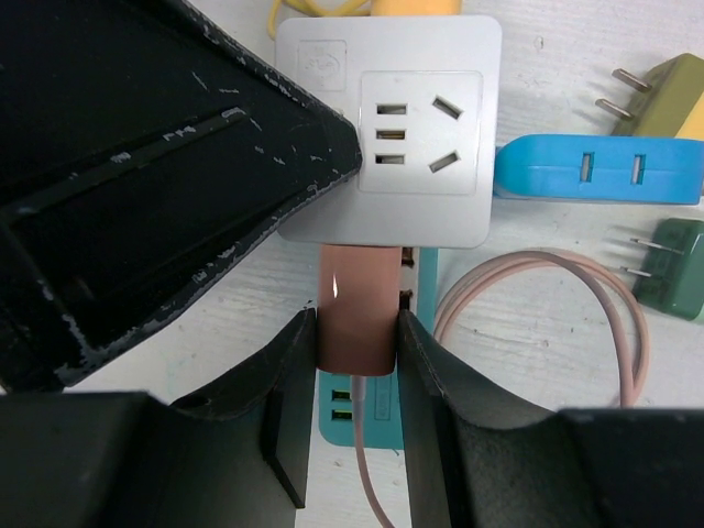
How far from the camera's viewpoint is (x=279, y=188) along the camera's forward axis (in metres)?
0.09

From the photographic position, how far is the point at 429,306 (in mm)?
186

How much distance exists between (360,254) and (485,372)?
12.4cm

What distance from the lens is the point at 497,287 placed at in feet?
0.68

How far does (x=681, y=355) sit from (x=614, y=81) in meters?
0.13

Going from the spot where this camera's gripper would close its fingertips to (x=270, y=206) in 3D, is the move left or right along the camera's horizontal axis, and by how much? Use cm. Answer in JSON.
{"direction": "left", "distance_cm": 1.7}

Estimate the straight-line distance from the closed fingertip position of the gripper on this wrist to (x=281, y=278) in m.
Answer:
0.08

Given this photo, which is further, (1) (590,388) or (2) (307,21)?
(1) (590,388)

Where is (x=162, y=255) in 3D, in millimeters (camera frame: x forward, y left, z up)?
(70, 32, 2)

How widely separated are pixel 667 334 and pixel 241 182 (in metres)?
0.22

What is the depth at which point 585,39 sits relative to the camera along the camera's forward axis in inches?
7.34

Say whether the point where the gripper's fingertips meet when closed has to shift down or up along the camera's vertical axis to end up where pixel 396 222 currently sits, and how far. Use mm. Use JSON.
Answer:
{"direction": "up", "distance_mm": 31}

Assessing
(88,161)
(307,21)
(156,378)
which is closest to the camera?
(88,161)

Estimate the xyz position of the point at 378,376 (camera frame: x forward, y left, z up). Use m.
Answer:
(0.089, -0.004, -0.022)

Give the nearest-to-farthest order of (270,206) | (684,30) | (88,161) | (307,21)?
(88,161) < (270,206) < (307,21) < (684,30)

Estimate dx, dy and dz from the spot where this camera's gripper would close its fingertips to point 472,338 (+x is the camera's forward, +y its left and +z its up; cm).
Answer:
(6.4, -5.6, -1.5)

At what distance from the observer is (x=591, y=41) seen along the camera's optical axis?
7.34 inches

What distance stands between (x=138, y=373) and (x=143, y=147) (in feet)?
0.65

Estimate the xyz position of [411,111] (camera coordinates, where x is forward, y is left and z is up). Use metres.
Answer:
(0.112, -0.013, 0.041)

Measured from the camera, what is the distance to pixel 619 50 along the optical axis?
186 mm

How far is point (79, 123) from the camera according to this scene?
61 millimetres

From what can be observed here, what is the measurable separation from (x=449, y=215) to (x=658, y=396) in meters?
0.17

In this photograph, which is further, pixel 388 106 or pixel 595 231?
pixel 595 231

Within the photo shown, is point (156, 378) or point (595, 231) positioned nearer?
point (595, 231)

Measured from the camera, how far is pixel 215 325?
8.70 inches

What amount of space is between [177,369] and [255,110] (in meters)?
0.18

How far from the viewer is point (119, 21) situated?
0.07 meters
